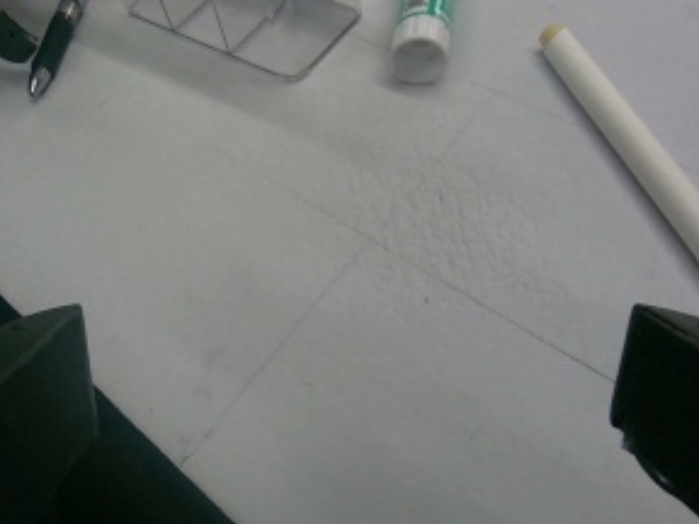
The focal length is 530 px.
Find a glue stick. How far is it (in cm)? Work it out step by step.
Position in the image: (418, 52)
Opposite edges: (395, 37), (448, 43)
Apparent size = sqrt((448 - 395)^2 + (43 - 37)^2) = 53 px
Physical size ≈ 2.2 cm
Depth = focal length * physical size / apparent size = 530 * 2.2 / 53 = 22.0 cm
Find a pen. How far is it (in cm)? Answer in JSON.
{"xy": [52, 42], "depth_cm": 28.3}
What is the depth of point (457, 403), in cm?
17.4
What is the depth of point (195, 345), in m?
0.199
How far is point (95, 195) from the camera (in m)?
0.241
